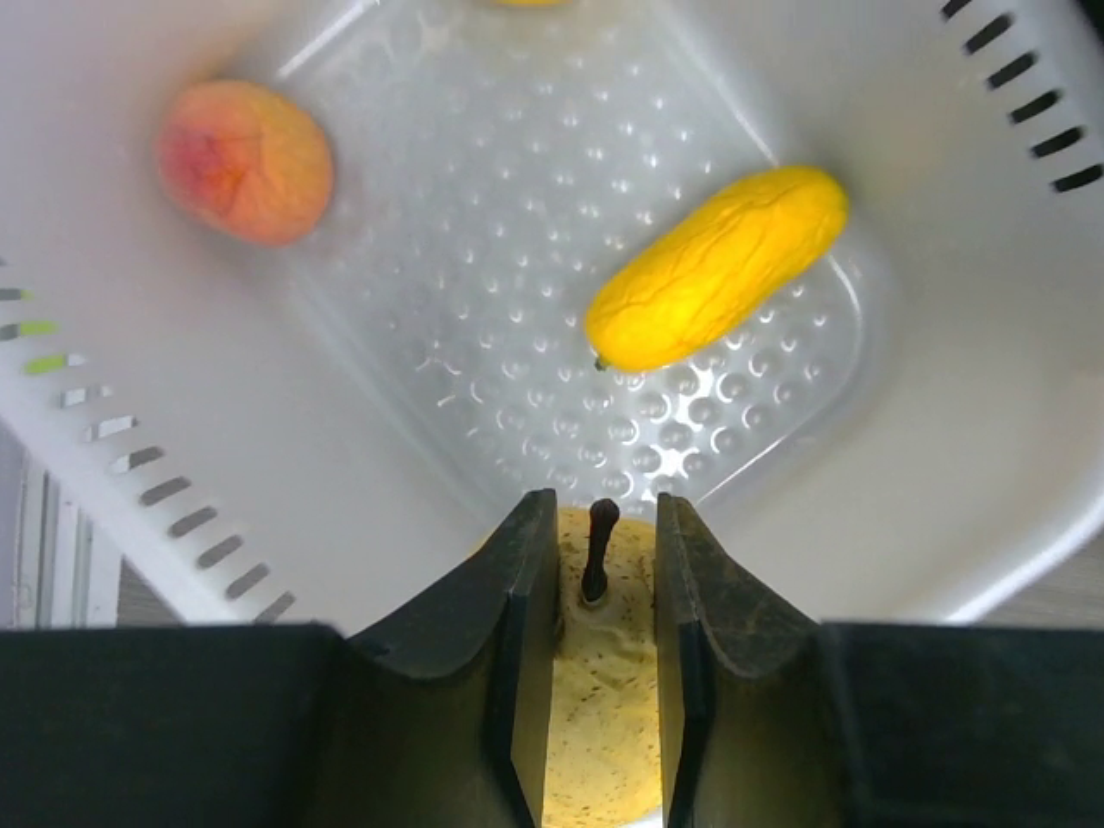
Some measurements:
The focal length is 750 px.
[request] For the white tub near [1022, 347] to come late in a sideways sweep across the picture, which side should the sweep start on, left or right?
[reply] Left.
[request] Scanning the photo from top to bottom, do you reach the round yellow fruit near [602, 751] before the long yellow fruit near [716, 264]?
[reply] No.
